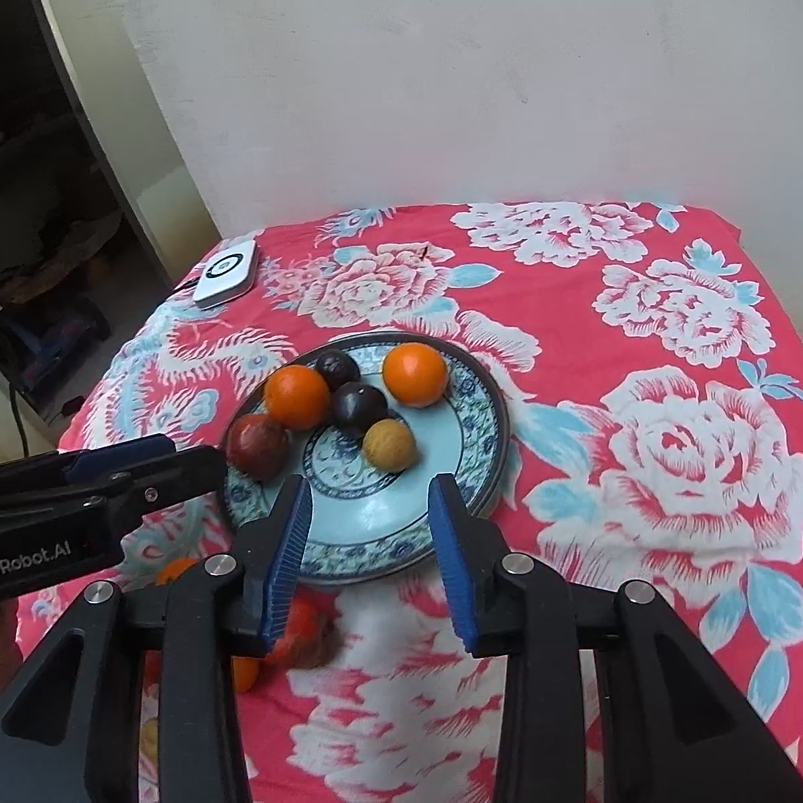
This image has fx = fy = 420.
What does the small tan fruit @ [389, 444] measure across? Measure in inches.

0.9 in.

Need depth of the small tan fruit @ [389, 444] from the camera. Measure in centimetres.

17.5 cm.

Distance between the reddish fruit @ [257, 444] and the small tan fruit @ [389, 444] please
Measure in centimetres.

6.1 cm.

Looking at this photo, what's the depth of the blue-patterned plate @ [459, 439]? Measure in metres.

0.188 m.

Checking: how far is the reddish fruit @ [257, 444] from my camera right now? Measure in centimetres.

18.6 cm.

